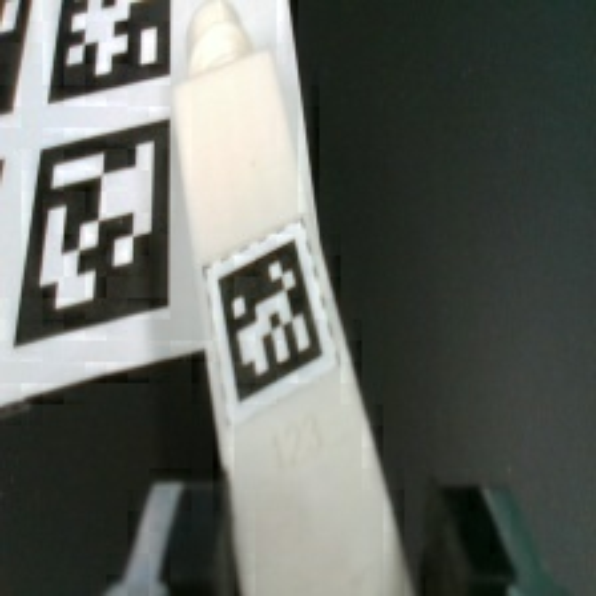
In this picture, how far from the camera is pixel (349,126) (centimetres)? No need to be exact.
16
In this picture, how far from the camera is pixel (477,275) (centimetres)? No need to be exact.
13
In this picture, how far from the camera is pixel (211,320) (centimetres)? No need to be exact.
10
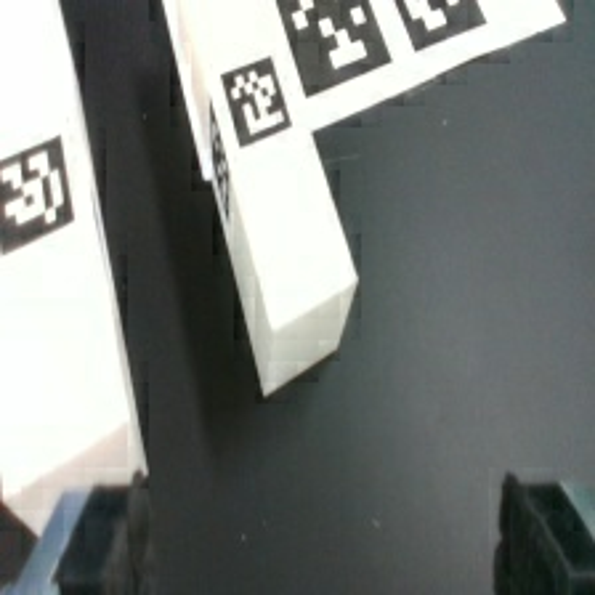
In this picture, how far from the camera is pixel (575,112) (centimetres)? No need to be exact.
22
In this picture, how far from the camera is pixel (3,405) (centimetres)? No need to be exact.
11
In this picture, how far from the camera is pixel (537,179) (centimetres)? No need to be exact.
20
